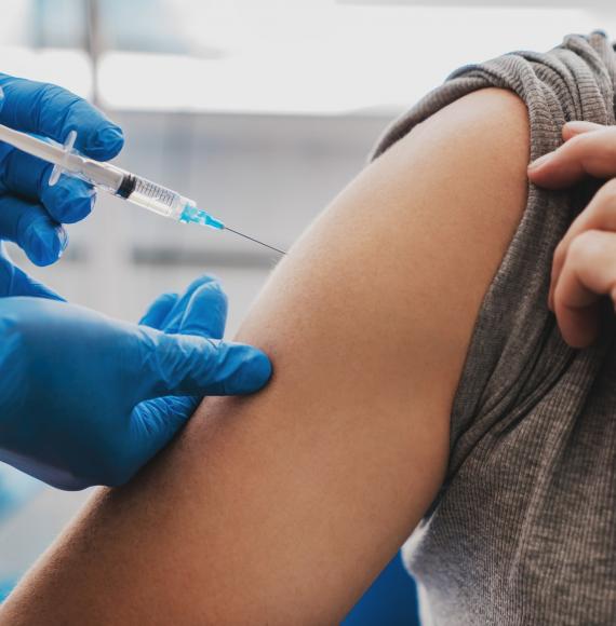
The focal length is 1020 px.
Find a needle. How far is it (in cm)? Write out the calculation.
Position in the image: (254, 240)
Endpoints: (225, 227), (284, 254)
Size in pixels = √((284 − 225)² + (254 − 227)²) = 65 px
Actual size ≈ 2.5 cm
Depth = focal length × actual size ÷ size in pixels = 1020 × 2.5 ÷ 65 = 39.2 cm
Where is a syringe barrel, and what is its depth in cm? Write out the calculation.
Position in the image: (152, 196)
Endpoints: (121, 184), (184, 208)
Size in pixels = √((184 − 121)² + (208 − 184)²) = 67 px
Actual size ≈ 2.7 cm
Depth = focal length × actual size ÷ size in pixels = 1020 × 2.7 ÷ 67 = 41.1 cm
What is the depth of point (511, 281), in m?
0.346
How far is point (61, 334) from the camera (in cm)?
34.8
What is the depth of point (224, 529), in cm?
34.1
